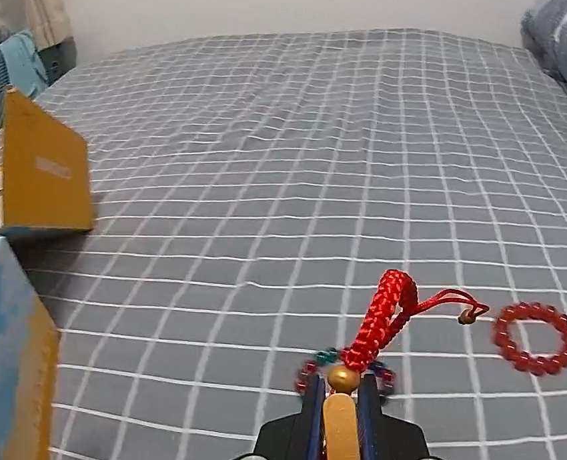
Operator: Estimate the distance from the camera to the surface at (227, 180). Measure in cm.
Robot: 53.8cm.
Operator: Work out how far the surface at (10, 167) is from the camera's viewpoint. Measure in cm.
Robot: 27.9cm.
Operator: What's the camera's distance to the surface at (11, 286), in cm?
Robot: 26.1cm.
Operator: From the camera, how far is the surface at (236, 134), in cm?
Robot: 66.8cm.
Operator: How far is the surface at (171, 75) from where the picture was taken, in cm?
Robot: 96.6cm.
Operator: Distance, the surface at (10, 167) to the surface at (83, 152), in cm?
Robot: 19.8cm.
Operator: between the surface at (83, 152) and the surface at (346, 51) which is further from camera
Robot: The surface at (346, 51).
